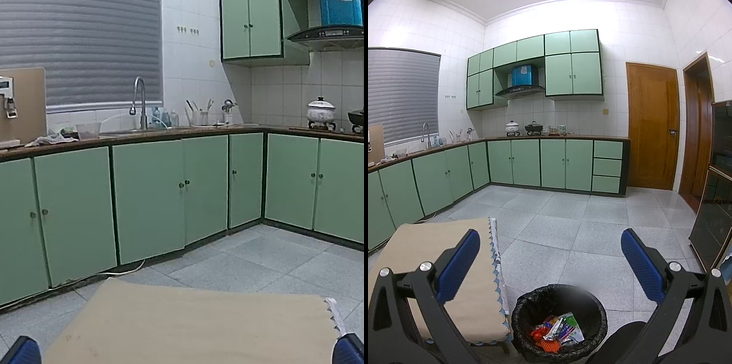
Q: I want to know how far pixel <177, 19> is from the camera.
A: Depth: 2.75 m.
Q: Can you tell how far pixel <59, 327> is from the camera?
A: I'd estimate 1.49 m.
Q: Tell me the distance from the viewpoint to pixel <254, 11>.
A: Roughly 2.77 m from the viewpoint.
